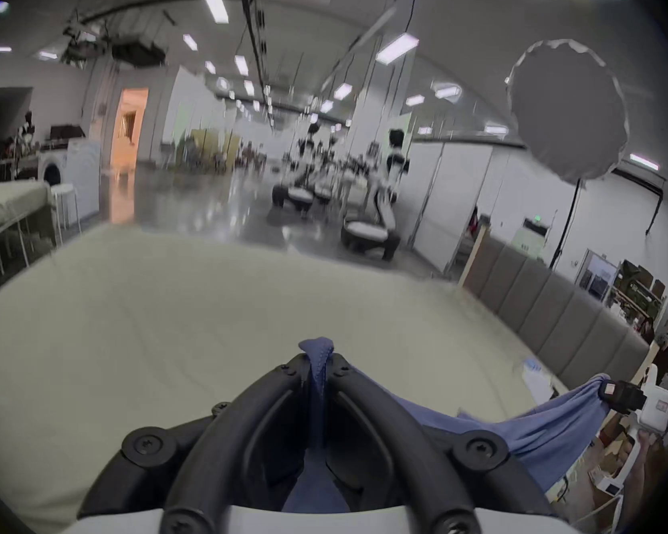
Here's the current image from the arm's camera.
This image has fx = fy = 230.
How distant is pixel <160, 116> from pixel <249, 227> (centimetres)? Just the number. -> 566
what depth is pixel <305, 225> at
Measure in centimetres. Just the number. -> 324
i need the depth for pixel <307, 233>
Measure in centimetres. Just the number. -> 294
